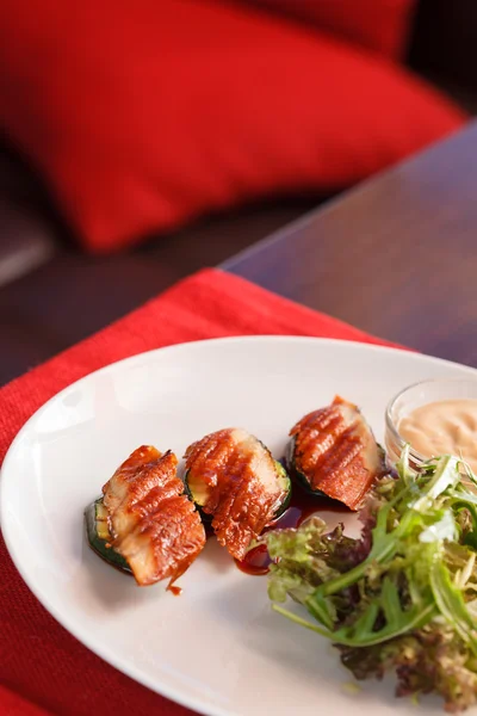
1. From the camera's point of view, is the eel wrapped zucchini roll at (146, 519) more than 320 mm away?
Yes.
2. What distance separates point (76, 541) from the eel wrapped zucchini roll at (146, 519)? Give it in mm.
33 mm.
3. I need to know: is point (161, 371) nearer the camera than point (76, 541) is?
No.
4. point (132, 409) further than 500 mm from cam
Yes.
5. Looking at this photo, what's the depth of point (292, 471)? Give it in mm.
657 mm.
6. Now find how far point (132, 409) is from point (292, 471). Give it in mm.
85 mm.
